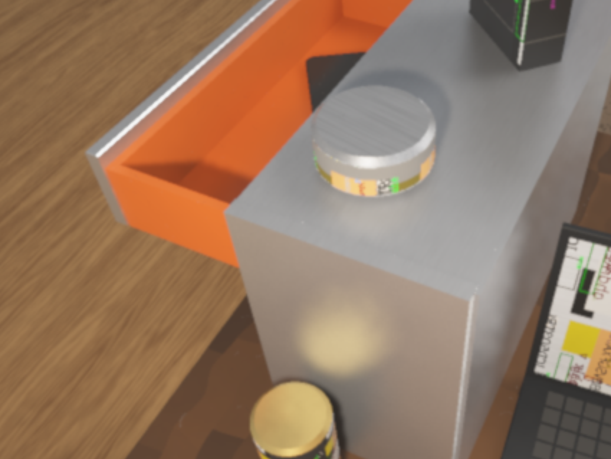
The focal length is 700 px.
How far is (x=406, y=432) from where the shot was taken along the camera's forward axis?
57.3 centimetres

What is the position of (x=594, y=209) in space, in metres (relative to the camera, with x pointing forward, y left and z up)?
(0.842, -0.362, 0.027)

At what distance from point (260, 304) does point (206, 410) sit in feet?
0.723

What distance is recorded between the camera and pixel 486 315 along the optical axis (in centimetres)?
46.0

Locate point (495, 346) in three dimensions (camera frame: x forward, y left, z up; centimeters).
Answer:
(55.3, -15.4, -9.5)

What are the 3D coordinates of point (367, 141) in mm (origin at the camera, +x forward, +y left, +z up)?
(462, -41, 58)

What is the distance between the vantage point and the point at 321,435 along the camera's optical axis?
1.804 ft

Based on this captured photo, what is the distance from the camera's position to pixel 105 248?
219.3 centimetres

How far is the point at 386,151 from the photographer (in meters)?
0.453

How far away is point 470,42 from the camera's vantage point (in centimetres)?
59.2

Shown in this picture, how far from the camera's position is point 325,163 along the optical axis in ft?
1.547

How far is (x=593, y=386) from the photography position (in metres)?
0.649

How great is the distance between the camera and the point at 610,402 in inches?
25.55
